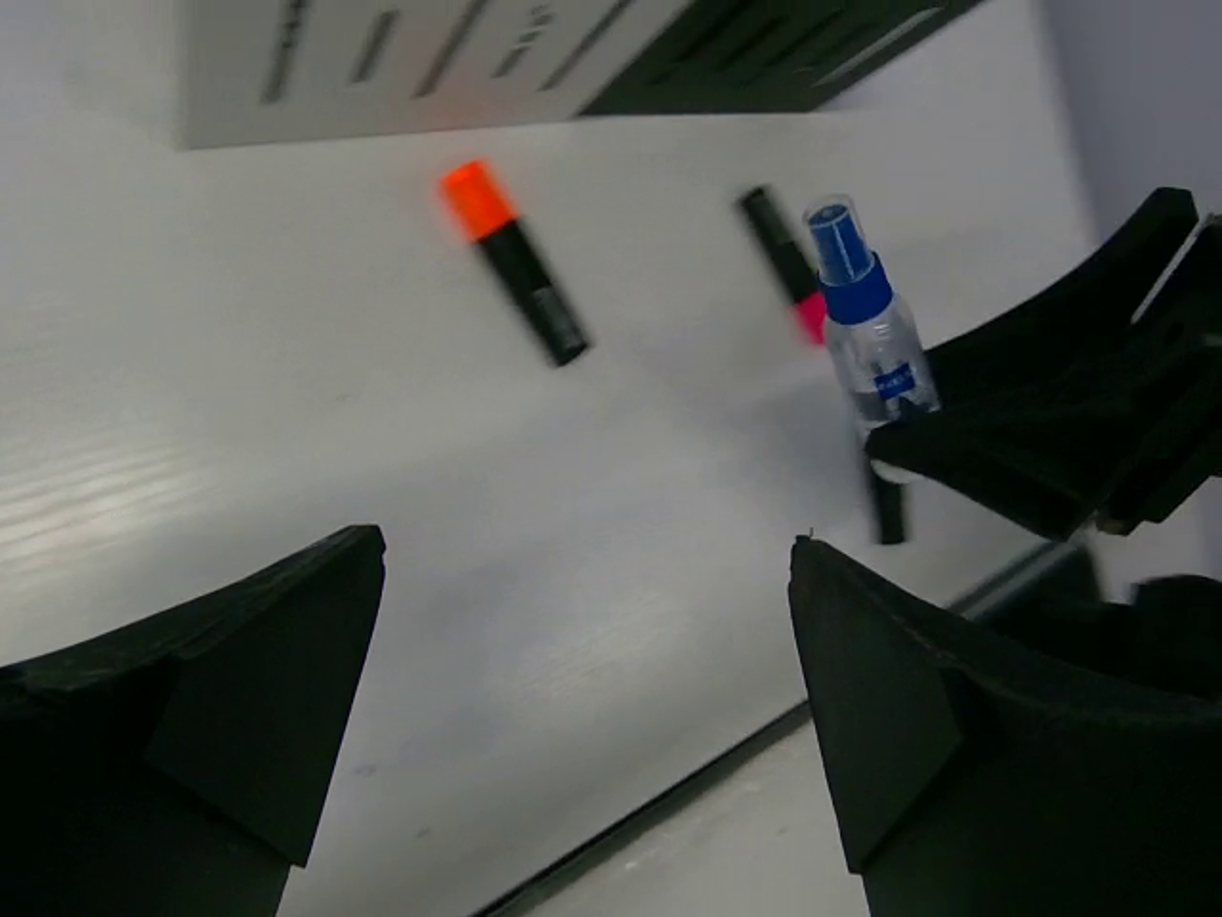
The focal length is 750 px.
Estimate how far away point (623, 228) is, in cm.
41.0
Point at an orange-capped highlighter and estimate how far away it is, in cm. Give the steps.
Position in the image: (489, 220)
Edge pixels: (459, 169), (574, 358)
Size in pixels = sqrt((574 - 459)**2 + (358 - 169)**2) = 221 px
Physical size ~ 10.3 cm
Depth = focal length * physical size / size in pixels = 750 * 10.3 / 221 = 35.0 cm
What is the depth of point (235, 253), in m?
0.310
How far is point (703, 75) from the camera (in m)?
0.385
